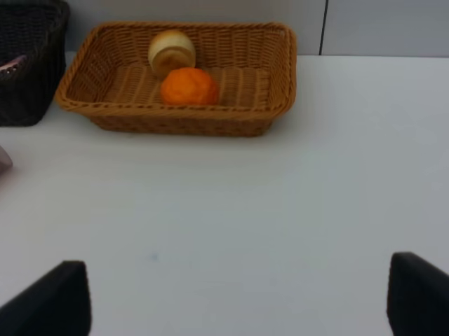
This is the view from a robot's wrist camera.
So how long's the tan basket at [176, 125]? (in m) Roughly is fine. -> It's about 0.29m long.
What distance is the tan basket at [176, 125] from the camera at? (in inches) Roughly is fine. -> It's roughly 21in from the lens.
